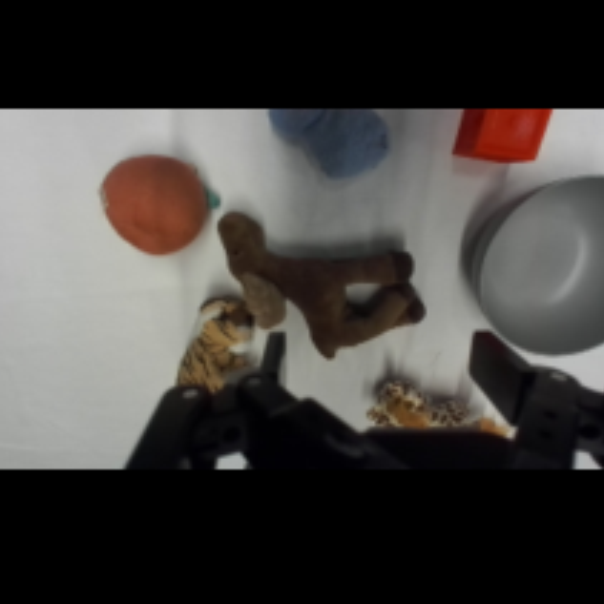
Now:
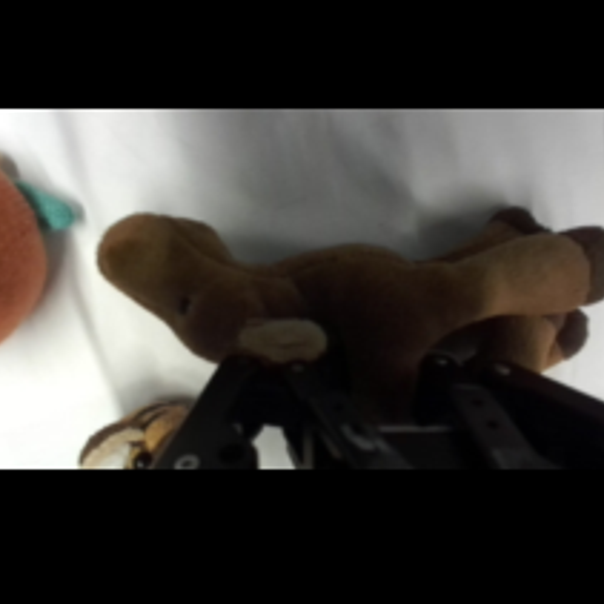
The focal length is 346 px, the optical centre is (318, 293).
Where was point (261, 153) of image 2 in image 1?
[307, 199]
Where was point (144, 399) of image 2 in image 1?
[220, 292]
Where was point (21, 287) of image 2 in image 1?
[196, 232]
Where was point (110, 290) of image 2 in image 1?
[221, 239]
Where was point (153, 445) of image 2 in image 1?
[229, 310]
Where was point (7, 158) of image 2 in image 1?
[195, 167]
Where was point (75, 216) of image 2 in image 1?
[216, 202]
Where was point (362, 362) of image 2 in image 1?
[324, 298]
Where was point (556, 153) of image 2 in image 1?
[436, 236]
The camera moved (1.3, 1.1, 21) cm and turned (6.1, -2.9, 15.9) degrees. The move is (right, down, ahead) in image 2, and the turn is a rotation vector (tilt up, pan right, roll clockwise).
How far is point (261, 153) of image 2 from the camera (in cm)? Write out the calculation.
Match in image 1: (307, 199)
Lens distortion: small
Without the rotation = (307, 199) rotated by (-6.1, 2.9, -15.9) degrees = (305, 241)
Parallax in y = 241 - 153 = 88 px
Pixels from centre = 241 - 293 = -52 px
Depth = (focal length * move down - pixels from centre * move ahead) / parallax = (346 * 1.1 - (-52) * 21) / 88 = (380.6 - (-1092)) / 88 = 1472.6 / 88 = 16.7 cm
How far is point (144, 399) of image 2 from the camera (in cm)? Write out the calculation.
Match in image 1: (220, 292)
Lens distortion: small
Without the rotation = (220, 292) rotated by (-6.1, 2.9, -15.9) degrees = (246, 353)
Parallax in x = 246 - 144 = 102 px
Pixels from centre = 246 - 318 = -72 px
Depth = (focal length * move right - pixels from centre * move ahead) / parallax = (346 * 1.3 - (-72) * 21) / 102 = (449.8 - (-1512)) / 102 = 1961.8 / 102 = 19.2 cm
